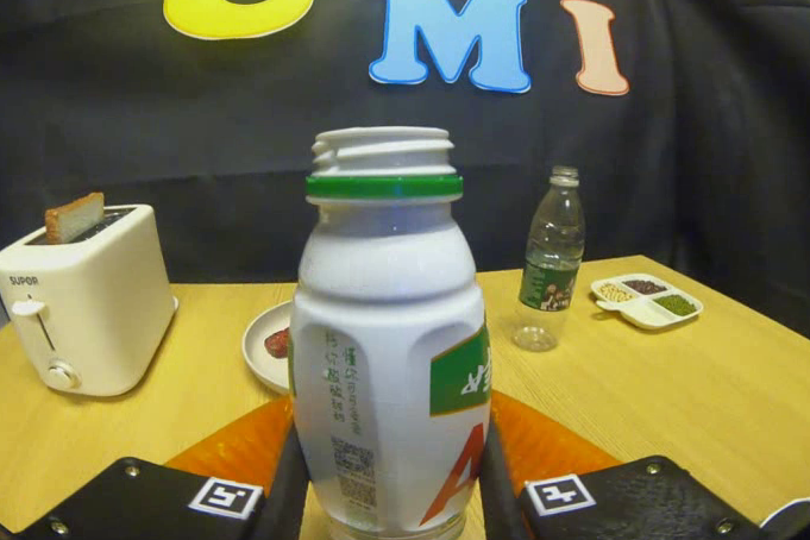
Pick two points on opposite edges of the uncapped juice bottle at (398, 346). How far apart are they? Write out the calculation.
Real span ≈ 4.9 cm
Endpoints: (289, 346), (489, 346)
Span in the image = 489 − 289 = 200 px
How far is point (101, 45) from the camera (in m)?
0.43
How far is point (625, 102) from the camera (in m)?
0.84
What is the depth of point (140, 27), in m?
0.45
